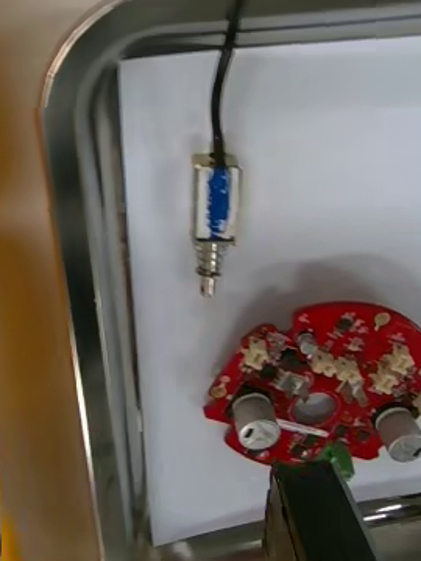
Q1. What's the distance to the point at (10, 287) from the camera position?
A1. I'd say 22.1 centimeters.

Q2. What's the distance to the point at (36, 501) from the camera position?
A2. I'd say 26.8 centimeters.

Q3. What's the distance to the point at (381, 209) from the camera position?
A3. I'd say 24.2 centimeters.

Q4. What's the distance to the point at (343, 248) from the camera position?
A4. I'd say 24.5 centimeters.

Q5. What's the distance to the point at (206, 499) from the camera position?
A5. I'd say 28.6 centimeters.

